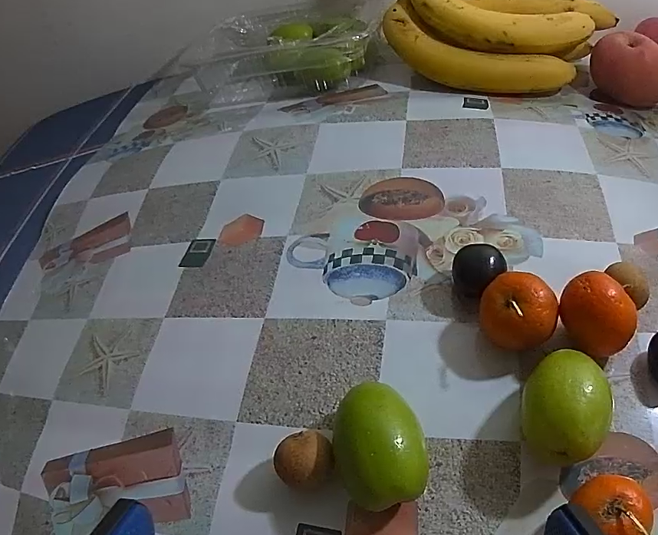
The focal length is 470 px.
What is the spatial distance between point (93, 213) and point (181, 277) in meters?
0.140

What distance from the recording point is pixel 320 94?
418mm

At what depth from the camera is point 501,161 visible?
0.985ft

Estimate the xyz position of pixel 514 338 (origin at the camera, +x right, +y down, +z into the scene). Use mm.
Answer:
(82, 29, 195)

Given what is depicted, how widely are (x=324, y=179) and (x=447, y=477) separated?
215 millimetres

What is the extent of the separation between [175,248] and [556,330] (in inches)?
9.54

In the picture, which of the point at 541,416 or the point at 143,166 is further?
the point at 143,166

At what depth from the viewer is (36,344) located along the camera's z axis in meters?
0.287

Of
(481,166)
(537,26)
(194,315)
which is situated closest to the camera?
(194,315)

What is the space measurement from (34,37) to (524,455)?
749mm

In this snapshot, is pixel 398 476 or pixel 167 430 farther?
pixel 167 430

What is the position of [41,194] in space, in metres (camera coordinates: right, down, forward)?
(-0.305, -0.093, 0.437)

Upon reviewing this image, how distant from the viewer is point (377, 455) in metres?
0.160

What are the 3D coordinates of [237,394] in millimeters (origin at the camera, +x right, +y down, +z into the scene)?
(-46, 62, 226)

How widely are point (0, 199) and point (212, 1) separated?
0.341 m

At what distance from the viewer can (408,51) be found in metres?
0.377

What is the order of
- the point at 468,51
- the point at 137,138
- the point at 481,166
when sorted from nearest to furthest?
the point at 481,166 → the point at 468,51 → the point at 137,138

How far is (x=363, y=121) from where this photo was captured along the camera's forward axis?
361mm

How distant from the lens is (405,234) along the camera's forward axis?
0.903 feet

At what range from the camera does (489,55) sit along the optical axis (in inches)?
13.89

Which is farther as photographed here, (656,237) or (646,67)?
(646,67)

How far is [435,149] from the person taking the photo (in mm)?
321

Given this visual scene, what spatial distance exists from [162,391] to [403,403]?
0.134m
